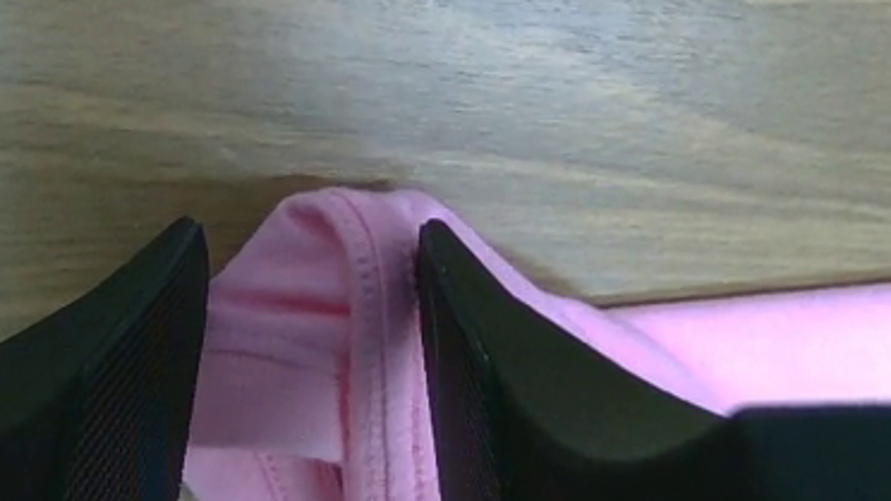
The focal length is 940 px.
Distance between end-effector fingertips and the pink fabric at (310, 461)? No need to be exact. 0.04m.
